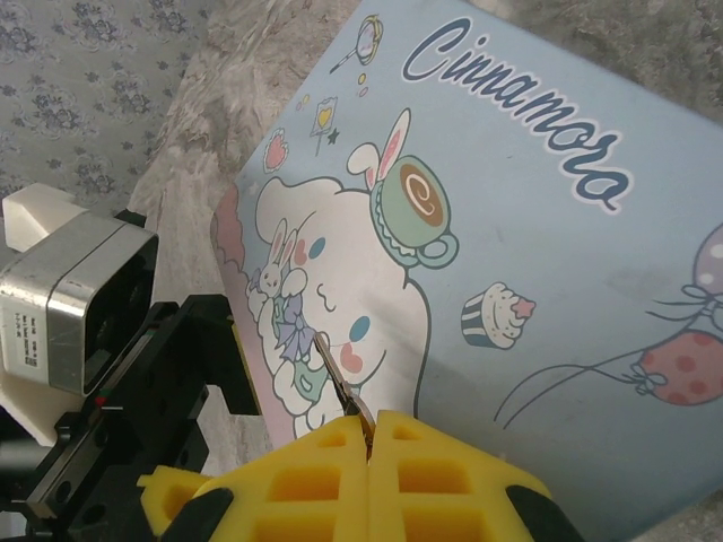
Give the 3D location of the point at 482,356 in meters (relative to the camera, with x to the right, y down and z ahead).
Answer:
(0.029, 0.021, 0.108)

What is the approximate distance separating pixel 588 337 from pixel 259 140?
0.313 metres

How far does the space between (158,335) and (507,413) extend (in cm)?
12.3

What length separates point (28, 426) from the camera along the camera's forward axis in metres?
0.113

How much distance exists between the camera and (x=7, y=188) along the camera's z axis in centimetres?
50.8

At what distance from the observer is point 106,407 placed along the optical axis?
13.0 centimetres

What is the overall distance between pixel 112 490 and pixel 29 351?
5.2cm

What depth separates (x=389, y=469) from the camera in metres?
0.069

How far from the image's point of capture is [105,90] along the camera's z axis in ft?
1.770

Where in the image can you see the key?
(336, 374)

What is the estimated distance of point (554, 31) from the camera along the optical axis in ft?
0.629

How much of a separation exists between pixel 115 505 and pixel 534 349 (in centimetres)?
12.6

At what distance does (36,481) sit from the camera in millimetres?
116

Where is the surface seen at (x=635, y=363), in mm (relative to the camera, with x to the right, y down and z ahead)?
(54, 18, 87)

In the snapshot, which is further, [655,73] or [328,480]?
[655,73]

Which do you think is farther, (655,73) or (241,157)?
(241,157)

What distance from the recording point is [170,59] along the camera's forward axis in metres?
0.572

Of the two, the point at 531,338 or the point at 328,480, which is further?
the point at 531,338
